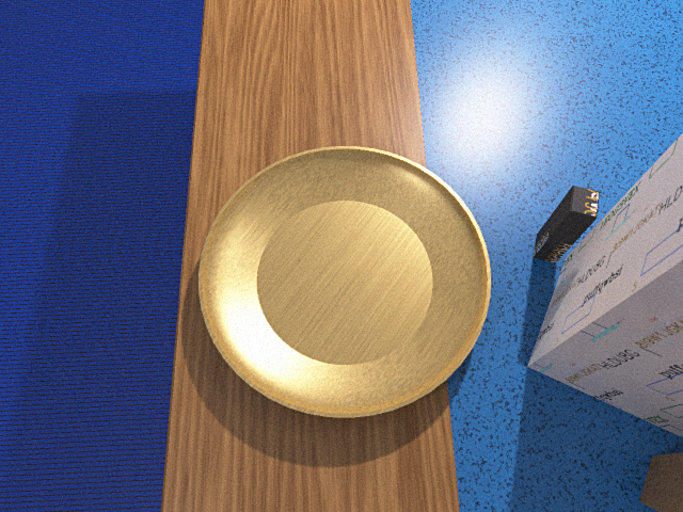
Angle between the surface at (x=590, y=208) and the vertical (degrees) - 89°
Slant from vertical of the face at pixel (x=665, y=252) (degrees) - 0°
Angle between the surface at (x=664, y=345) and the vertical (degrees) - 0°
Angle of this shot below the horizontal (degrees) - 66°
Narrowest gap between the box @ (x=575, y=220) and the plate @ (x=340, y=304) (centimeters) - 3.5 cm
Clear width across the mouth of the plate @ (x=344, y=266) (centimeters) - 17.5 cm
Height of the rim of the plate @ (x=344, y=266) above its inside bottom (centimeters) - 1.8 cm
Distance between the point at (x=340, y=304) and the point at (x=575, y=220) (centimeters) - 14.6 cm
